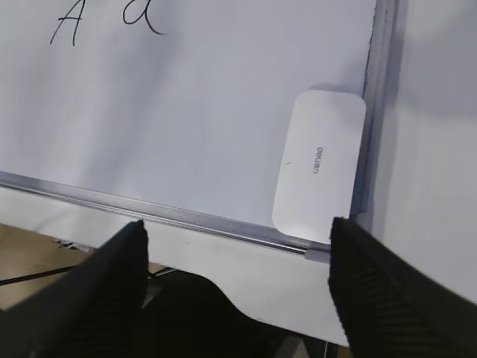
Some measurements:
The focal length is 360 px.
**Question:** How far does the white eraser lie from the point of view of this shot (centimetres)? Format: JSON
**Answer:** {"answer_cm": 30.3}

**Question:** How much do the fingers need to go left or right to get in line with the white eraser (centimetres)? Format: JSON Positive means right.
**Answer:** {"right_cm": 6.7}

